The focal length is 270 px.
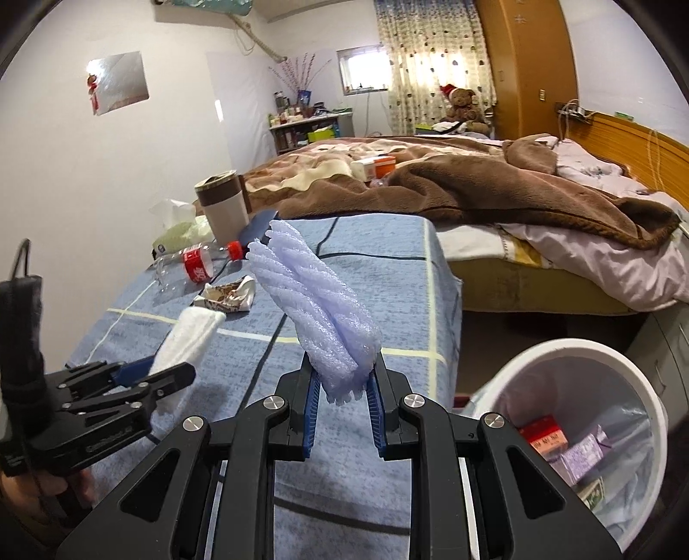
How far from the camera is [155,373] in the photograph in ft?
0.482

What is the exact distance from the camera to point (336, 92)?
2157 mm

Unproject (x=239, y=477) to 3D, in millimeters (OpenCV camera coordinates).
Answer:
(-23, 44, 47)

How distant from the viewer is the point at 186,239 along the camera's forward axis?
0.451 meters

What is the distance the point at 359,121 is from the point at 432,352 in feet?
8.851

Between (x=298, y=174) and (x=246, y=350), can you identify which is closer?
(x=246, y=350)

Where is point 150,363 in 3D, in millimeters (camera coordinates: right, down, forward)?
(-155, 64, 172)

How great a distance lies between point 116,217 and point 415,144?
5.605ft

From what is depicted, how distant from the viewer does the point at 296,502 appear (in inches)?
5.41

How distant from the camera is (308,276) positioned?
4.68 inches

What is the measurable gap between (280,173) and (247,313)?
2.754ft

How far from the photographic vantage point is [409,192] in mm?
642

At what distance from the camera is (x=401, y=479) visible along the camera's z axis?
0.465ft

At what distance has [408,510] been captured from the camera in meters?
0.122

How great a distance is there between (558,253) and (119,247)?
5.800 ft

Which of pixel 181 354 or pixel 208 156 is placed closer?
pixel 181 354

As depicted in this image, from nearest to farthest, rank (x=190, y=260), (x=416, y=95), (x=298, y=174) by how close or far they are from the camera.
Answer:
(x=190, y=260), (x=298, y=174), (x=416, y=95)
